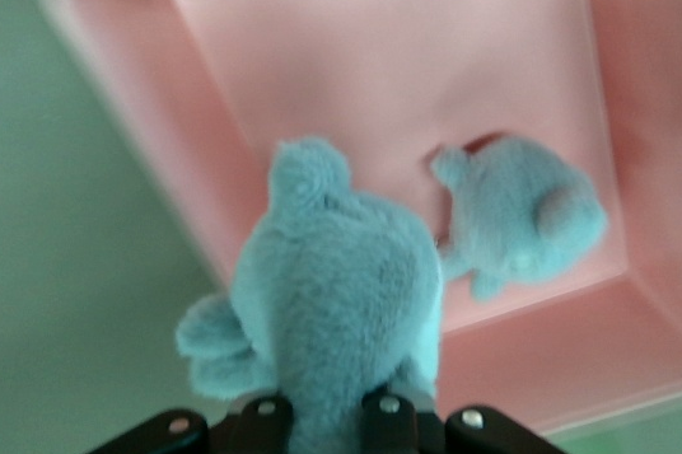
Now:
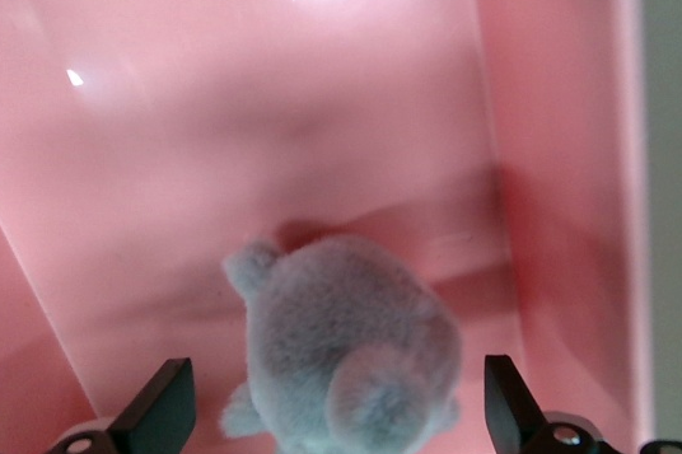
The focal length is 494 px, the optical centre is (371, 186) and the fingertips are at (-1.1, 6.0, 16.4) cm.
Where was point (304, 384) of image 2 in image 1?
[519, 221]
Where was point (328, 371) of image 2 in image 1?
[533, 211]
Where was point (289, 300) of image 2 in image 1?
[496, 177]
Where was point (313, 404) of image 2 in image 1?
[526, 231]
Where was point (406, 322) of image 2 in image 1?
[572, 178]
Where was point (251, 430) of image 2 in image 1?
[457, 273]
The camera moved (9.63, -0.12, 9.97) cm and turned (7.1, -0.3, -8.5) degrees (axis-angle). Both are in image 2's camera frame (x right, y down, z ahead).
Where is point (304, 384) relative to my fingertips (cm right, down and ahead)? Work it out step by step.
In image 1: (519, 221)
Lens distortion: small
Without the rotation = (519, 221) rotated by (-7.1, 0.3, 8.5) degrees = (513, 306)
Parallax in x = 513 - 304 = 209 px
Pixels from centre = 513 - 371 = 142 px
Depth = (focal length * move right - pixels from centre * move ahead) / parallax = (494 * 9.63 - 142 * 9.97) / 209 = (4757.22 - 1415.74) / 209 = 3341.48 / 209 = 16.0 cm
Right of the camera = (x - centre x) * depth / focal length = (304 - 371) * 16.0 / 494 = -2.2 cm
Down from the camera = (y - centre y) * depth / focal length = (384 - 186) * 16.0 / 494 = 6.4 cm
Offset = (right, down, depth) - fingertips = (-2.2, 6.4, 16.0) - (-1.1, 6.0, 16.4) = (-1.1, 0.4, -0.4) cm
Between the fingers? yes
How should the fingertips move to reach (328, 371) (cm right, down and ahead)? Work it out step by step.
In image 1: (533, 211)
Lens distortion: small
Without the rotation = (533, 211) rotated by (-7.1, 0.3, 8.5) degrees = (528, 297)
Parallax in x = 528 - 328 = 200 px
Pixels from centre = 528 - 371 = 157 px
Depth = (focal length * move right - pixels from centre * move ahead) / parallax = (494 * 9.63 - 157 * 9.97) / 200 = (4757.22 - 1565.29) / 200 = 3191.93 / 200 = 16.0 cm
Right of the camera = (x - centre x) * depth / focal length = (328 - 371) * 16.0 / 494 = -1.4 cm
Down from the camera = (y - centre y) * depth / focal length = (371 - 186) * 16.0 / 494 = 6.0 cm
Offset = (right, down, depth) - fingertips = (-1.4, 6.0, 16.0) - (-1.1, 6.0, 16.4) = (-0.3, 0.0, -0.4) cm
Between the fingers? yes
